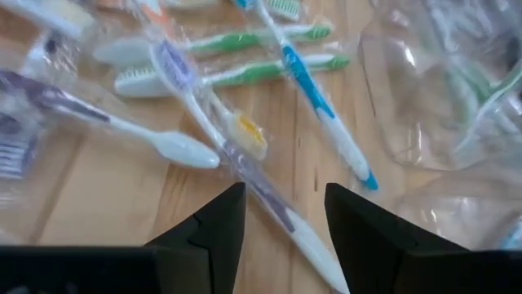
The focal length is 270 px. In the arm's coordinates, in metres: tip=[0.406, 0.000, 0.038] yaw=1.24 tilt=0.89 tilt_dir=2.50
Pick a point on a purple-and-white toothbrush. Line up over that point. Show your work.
Purple-and-white toothbrush: pixel (261, 184)
Going straight down, the gripper lands at: (248, 217)
Offset right in the image ~ 0.007 m
Offset up in the image ~ 0.020 m
Image right, in the arm's axes = (cos(yaw), sin(yaw)) = (cos(1.24), sin(1.24)) = (0.325, 0.946)
Image up, in the arm's axes = (-sin(yaw), cos(yaw)) = (-0.946, 0.325)
Move = offset right * image right + offset up * image up = 0.007 * (0.325, 0.946) + 0.020 * (-0.946, 0.325) = (-0.017, 0.013) m
New position = tip + move = (0.406, 0.000) + (-0.017, 0.013) = (0.389, 0.013) m
Distance to move = sqrt((-0.017)**2 + 0.013**2) = 0.021 m
Lined up already (within 0.02 m)? 0.021 >= 0.02, so no
